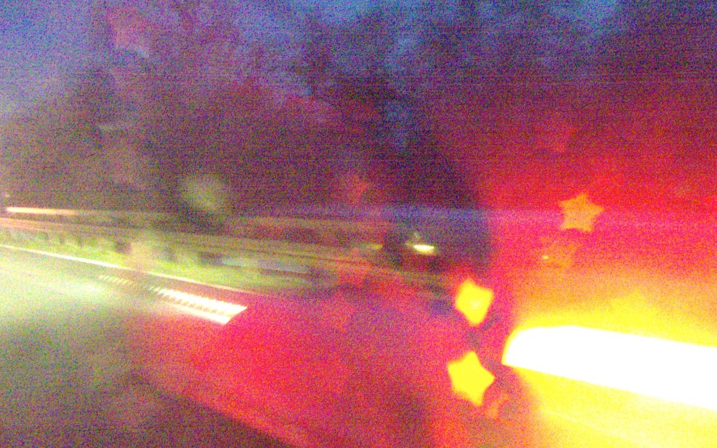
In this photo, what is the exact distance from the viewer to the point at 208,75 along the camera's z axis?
2466 inches

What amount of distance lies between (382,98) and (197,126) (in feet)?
88.3

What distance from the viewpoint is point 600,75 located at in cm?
2076

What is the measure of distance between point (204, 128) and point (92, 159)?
1922 centimetres

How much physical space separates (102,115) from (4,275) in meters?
53.4

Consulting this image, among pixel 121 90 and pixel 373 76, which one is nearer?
pixel 373 76

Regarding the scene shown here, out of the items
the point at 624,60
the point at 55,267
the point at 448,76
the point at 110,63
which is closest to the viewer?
the point at 55,267

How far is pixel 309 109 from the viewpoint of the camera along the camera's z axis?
51972 mm

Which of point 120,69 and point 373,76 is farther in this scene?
point 120,69

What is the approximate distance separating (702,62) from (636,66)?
275 cm

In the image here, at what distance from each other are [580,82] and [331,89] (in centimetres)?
3725

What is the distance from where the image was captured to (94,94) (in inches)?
2819

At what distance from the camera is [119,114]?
199 feet

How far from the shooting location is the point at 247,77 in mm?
60528

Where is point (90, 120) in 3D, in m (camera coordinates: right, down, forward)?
(-27.26, -10.33, 58.26)

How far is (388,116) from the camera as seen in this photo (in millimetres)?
55728

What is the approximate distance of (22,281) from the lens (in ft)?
34.0

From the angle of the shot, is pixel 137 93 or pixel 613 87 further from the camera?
pixel 137 93

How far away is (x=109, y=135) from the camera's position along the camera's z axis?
66240 millimetres

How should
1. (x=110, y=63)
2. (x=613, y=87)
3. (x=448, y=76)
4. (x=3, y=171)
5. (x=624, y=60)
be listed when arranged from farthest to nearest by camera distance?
(x=110, y=63) → (x=448, y=76) → (x=3, y=171) → (x=613, y=87) → (x=624, y=60)

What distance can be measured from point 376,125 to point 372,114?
9199 mm

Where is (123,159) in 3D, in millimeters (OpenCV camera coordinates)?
(-32128, -8650, 78310)

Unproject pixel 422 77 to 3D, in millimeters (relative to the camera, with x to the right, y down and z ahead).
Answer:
(5625, -12472, 48112)
